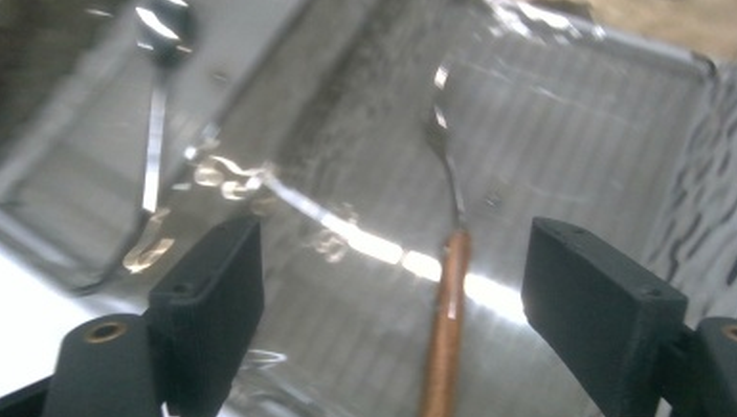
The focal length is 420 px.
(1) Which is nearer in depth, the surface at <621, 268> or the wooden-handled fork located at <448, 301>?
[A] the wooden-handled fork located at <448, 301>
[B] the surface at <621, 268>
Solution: B
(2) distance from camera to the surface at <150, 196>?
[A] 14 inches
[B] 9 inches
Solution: B
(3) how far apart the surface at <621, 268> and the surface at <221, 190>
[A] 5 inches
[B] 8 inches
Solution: B
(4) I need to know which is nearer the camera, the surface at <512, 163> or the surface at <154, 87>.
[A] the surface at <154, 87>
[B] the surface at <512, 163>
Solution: B
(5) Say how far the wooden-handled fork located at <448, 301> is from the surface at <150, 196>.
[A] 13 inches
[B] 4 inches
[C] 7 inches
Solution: C
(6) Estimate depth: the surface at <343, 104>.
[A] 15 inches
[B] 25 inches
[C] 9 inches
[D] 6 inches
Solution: C
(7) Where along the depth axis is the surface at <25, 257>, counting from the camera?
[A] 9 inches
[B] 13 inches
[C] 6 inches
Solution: A
